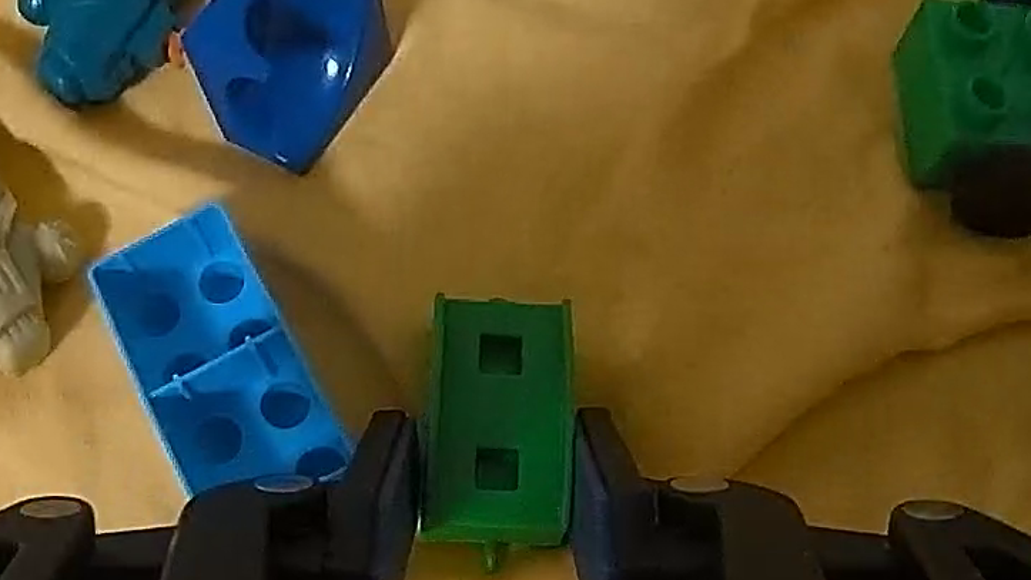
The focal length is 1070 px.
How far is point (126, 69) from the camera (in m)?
0.19
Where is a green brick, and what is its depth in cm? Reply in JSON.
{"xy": [986, 70], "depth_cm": 16.7}
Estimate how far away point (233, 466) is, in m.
0.14
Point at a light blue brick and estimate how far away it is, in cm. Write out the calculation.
Pixel: (216, 348)
Endpoints: (143, 402), (290, 329)
Apparent span = √((290 - 143)² + (402 - 329)²) = 164 px
Physical span ≈ 2.4 cm
Depth = focal length · physical span / apparent span = 1070 · 2.4 / 164 = 15.7 cm
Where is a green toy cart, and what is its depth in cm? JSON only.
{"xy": [496, 398], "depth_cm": 14.0}
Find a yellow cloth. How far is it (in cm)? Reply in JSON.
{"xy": [636, 70], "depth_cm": 19.4}
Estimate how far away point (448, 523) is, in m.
0.13
